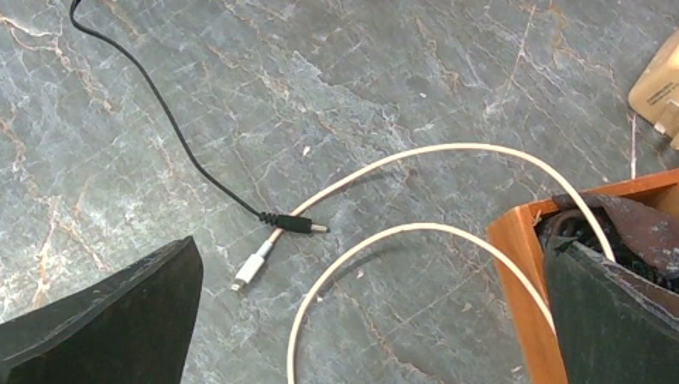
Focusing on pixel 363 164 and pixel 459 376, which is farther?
pixel 363 164

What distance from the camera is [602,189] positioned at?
11.18 inches

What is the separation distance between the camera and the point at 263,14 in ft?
1.163

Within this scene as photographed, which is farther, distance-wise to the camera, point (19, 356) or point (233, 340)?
point (233, 340)

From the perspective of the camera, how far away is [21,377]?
78 millimetres

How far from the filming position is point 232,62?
13.57 inches

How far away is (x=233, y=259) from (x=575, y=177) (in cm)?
19.3

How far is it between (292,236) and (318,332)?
5.0cm

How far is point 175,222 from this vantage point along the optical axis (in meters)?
0.317

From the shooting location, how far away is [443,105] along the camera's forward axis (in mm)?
345

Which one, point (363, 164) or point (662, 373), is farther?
point (363, 164)

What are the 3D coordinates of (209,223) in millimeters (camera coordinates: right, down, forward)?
(-66, 16, 318)

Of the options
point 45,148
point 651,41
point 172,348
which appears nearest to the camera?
point 172,348

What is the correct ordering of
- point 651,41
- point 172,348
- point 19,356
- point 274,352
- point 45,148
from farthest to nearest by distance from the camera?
1. point 651,41
2. point 45,148
3. point 274,352
4. point 172,348
5. point 19,356

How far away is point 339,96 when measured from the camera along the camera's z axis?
34.3 centimetres

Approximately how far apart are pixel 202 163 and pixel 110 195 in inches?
1.90

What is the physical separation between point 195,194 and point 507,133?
0.175 m

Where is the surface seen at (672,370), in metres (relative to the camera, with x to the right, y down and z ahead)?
(0.047, 0.025, 0.083)

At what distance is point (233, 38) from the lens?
34.9 centimetres

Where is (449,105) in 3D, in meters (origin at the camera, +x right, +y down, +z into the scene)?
(0.064, -0.050, 0.345)

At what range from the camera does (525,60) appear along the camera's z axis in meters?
0.357

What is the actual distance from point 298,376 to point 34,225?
0.151 meters
